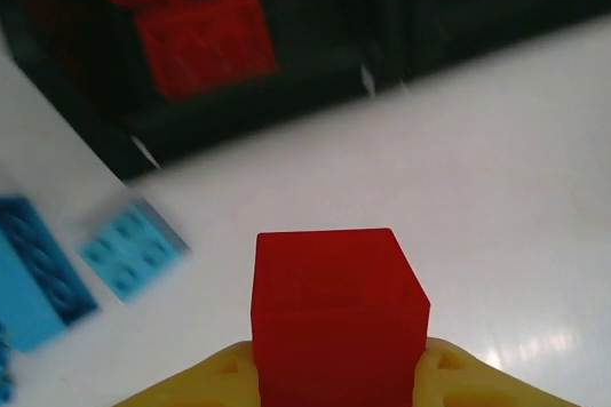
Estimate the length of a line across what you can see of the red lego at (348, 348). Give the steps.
Physical size ≈ 3.1 cm
Endpoints: (254, 352), (424, 345)
Apparent size = sqrt((424 - 254)^2 + (352 - 345)^2) = 170 px
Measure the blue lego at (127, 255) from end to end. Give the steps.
Physical size ≈ 3.4 cm
Endpoints: (101, 279), (164, 222)
Apparent size = sqrt((164 - 101)^2 + (279 - 222)^2) = 85 px
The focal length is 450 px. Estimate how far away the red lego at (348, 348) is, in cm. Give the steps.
Distance = focal length * physical size / apparent size = 450 * 3.1 / 170 = 8.2 cm
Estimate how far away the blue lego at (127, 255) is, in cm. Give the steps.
Distance = focal length * physical size / apparent size = 450 * 3.4 / 85 = 18.0 cm
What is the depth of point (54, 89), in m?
0.139
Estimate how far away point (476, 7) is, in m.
0.169
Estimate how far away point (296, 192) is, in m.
0.212
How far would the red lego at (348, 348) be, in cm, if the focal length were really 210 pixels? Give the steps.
Distance = focal length * physical size / apparent size = 210 * 3.1 / 170 = 3.8 cm
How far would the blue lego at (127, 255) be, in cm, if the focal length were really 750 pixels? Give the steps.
Distance = focal length * physical size / apparent size = 750 * 3.4 / 85 = 30.0 cm
